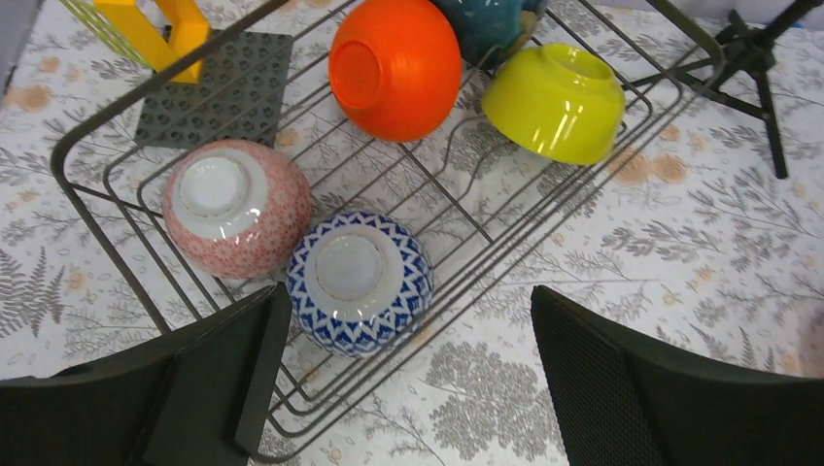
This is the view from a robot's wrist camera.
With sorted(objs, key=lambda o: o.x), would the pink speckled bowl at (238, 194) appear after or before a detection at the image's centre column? Before.
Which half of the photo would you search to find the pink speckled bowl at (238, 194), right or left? Left.
